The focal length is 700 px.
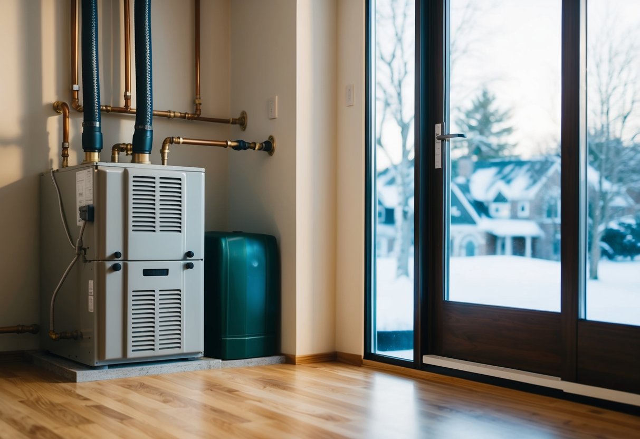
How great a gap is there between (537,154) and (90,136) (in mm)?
2023

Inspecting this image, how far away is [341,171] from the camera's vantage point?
3.69 meters

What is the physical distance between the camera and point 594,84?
2623 mm

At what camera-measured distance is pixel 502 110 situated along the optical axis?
299cm

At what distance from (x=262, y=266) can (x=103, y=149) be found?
104 cm

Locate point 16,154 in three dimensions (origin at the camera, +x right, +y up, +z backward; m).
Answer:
(-1.49, 0.32, -3.44)

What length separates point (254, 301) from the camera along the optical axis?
11.5 feet

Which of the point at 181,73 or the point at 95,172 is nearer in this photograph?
the point at 95,172

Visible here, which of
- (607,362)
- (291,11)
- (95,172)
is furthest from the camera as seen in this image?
(291,11)

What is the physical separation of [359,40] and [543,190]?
4.34ft

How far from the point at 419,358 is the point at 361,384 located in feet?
1.15

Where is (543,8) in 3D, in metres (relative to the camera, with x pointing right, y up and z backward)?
(0.90, 0.85, -2.83)

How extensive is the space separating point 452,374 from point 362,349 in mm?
573

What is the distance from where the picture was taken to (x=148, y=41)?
341 cm

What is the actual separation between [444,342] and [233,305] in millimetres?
1031

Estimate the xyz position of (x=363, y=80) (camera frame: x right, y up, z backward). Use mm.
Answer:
(220, 705, -3566)

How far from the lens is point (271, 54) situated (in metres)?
3.74

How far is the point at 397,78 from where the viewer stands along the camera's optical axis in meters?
3.45

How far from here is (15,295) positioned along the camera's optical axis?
11.3 ft

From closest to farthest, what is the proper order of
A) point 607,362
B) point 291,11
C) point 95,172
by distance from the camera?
point 607,362 → point 95,172 → point 291,11

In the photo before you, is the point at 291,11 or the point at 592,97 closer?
the point at 592,97

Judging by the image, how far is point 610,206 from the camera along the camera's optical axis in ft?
8.40

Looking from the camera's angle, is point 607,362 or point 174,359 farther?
point 174,359
